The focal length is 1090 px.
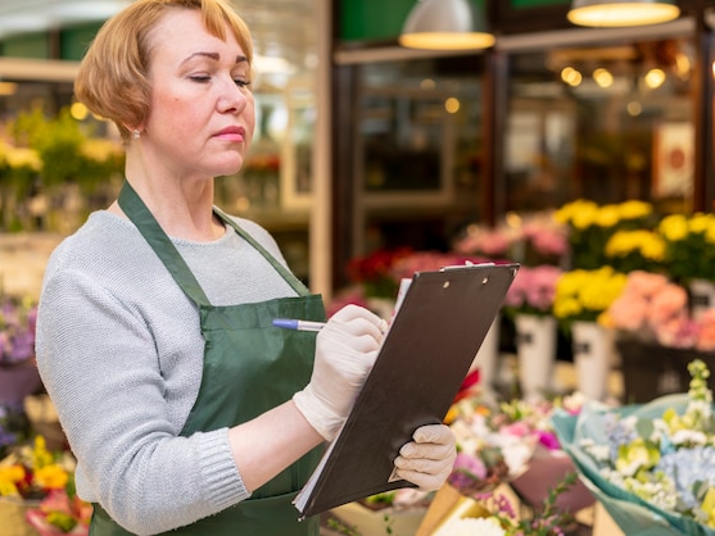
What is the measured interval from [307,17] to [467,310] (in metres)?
5.35

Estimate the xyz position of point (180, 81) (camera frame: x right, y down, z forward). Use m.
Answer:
(-0.26, -0.27, 1.61)

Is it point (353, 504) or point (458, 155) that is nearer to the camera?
point (353, 504)

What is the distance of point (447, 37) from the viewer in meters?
4.52

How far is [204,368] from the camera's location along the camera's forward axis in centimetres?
159

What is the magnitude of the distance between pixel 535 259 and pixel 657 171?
0.67 meters

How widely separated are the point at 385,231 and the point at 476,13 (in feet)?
6.84

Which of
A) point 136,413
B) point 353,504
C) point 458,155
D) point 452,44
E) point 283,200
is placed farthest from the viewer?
point 283,200

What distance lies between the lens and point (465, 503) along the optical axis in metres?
2.14

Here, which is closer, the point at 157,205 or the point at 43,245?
the point at 157,205

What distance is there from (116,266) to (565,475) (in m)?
1.21

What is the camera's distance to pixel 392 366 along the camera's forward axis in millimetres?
1365

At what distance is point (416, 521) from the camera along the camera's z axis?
224 cm

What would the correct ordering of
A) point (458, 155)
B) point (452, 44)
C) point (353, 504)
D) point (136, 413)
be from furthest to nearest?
point (458, 155) → point (452, 44) → point (353, 504) → point (136, 413)

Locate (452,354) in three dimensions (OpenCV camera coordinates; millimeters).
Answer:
(127, 116, 1464)

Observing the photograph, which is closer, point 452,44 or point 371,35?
point 452,44

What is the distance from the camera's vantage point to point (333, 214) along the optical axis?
6424 mm

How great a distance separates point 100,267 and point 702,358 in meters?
2.70

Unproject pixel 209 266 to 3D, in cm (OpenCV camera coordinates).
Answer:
(-23, 0, 173)

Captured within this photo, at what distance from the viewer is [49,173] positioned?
571cm

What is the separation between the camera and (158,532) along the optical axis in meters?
1.50

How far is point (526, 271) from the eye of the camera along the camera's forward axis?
4649 millimetres

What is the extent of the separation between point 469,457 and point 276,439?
1.03 metres
